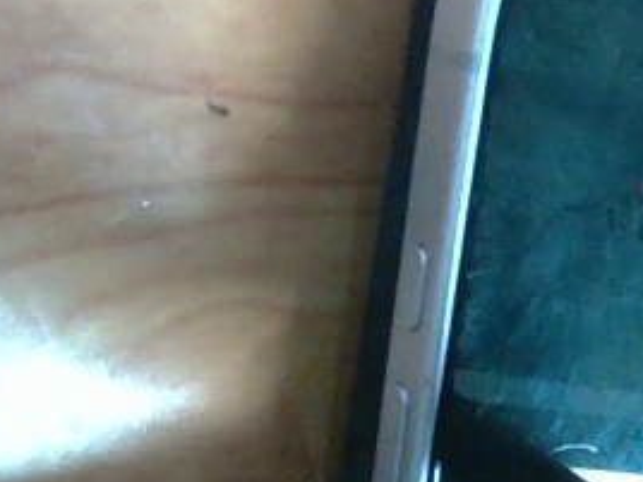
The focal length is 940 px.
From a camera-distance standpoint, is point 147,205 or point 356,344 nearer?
point 147,205

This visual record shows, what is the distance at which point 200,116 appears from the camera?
0.07 meters

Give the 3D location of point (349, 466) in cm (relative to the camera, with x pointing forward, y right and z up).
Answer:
(9.2, 0.3, -2.2)

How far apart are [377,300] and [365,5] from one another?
0.03m

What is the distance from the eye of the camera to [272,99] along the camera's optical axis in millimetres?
77

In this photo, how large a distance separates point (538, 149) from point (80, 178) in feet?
0.12

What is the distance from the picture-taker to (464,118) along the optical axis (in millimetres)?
78

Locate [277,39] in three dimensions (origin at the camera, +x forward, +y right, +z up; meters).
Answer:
(0.075, -0.003, 0.016)

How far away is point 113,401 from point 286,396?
1.9cm

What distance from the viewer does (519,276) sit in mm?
83

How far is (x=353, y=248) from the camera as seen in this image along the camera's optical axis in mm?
89

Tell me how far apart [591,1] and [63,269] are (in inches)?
1.87

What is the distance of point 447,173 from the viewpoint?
0.260 ft

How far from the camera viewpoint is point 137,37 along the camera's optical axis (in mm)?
67

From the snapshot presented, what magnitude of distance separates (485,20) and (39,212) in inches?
1.47

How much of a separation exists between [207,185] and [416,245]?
0.02 m

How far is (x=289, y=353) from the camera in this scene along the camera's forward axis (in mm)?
87

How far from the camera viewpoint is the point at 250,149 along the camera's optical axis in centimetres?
7.7

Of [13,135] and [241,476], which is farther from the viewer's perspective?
[241,476]

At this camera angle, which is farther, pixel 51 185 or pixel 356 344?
pixel 356 344

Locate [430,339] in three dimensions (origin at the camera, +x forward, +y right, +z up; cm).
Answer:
(8.2, 1.0, -0.9)
